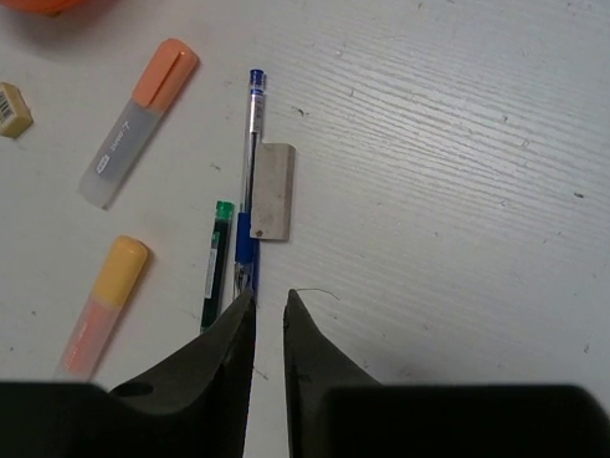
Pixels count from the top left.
How far does the eraser at (275, 191) sit from the point at (606, 36)?
About 180 millimetres, straight-line.

What's the camera depth reading for the green pen at (218, 253)?
The camera is 291 millimetres from the green pen at (218, 253).

So how far away from us is the eraser at (275, 191) in this picture?
Roughly 278 millimetres from the viewpoint.

In three-dimensional space, how far apart are the point at (50, 59) and the green pen at (218, 253)?
About 195 millimetres apart.

Verify: the point at (425, 141) has smaller depth from the camera than the point at (67, 148). Yes or no?
Yes.

Tell me how much more distant the point at (50, 59) is than the point at (606, 36).
106 millimetres farther.

distance from the point at (459, 296) to the point at (67, 148)?
I'd say 276 millimetres.

